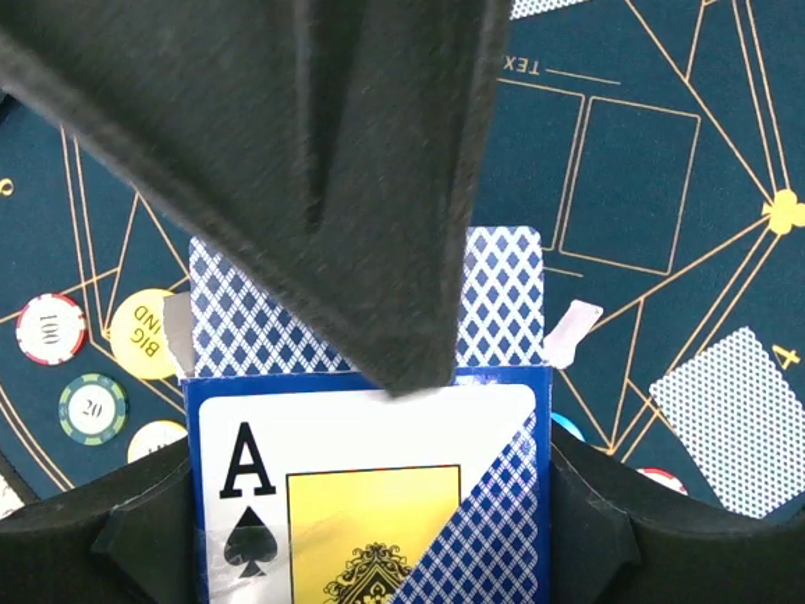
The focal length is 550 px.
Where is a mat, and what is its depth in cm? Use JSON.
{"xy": [630, 84], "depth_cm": 29.7}
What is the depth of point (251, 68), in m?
0.062
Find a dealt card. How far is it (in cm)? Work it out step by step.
Location: (745, 420)
Opposite edges: (695, 355), (791, 498)
Size in pixels = √((791 − 695)² + (498 − 355)²) = 172 px
Physical size ≈ 8.9 cm
Depth = focal length × physical size ÷ size in pixels = 550 × 8.9 ÷ 172 = 28.5 cm
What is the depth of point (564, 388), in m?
0.292
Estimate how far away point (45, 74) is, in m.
0.052
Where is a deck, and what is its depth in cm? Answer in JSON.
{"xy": [365, 473], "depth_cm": 9.6}
